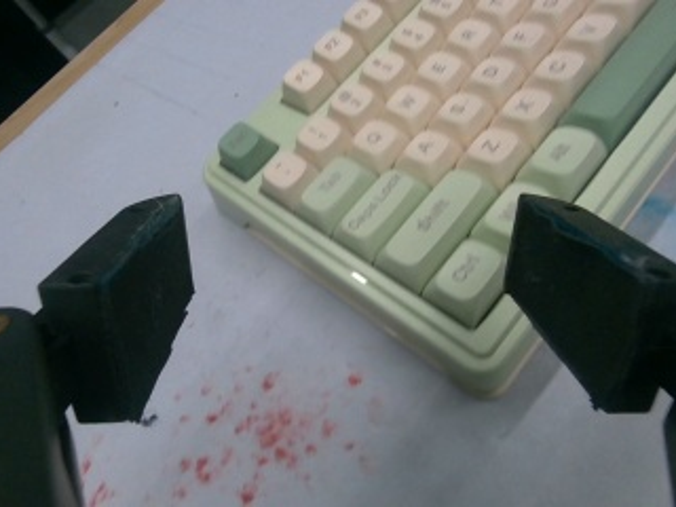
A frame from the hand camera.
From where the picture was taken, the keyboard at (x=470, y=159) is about 6 inches away.
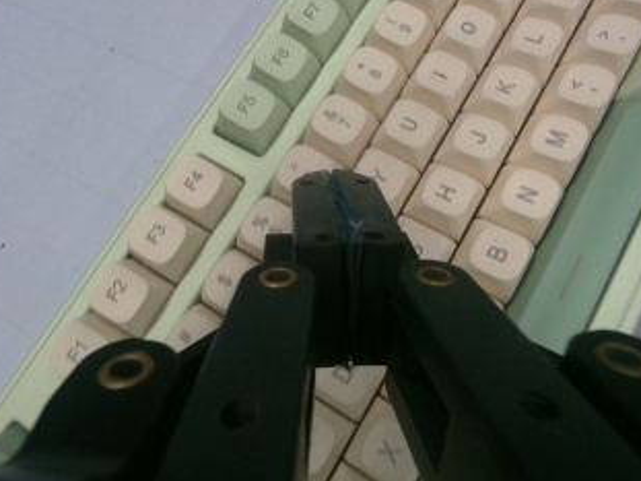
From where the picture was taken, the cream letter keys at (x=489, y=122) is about 5 inches away.
